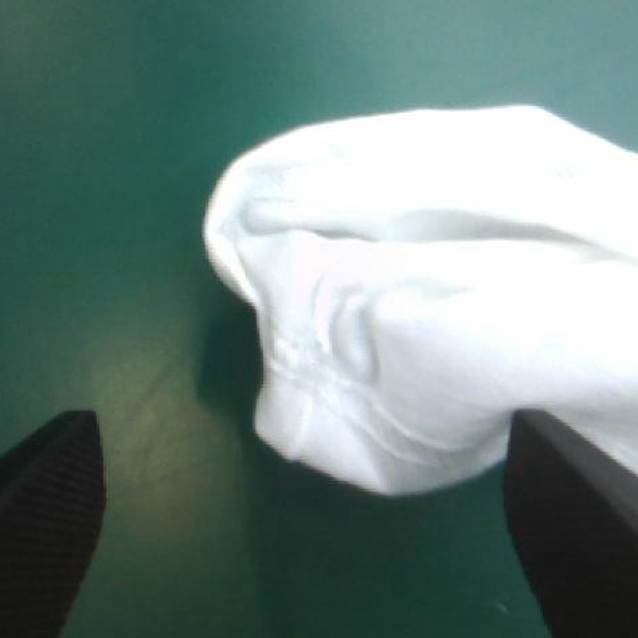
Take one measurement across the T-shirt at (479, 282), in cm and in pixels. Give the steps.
True size ≈ 7.7 cm
Opposite edges: (459, 481), (498, 108)
Size in the image = √((498 - 459)² + (481 - 108)²) = 375 px
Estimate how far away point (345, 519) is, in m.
0.156
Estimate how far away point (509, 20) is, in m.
0.145
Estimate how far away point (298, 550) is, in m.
0.158
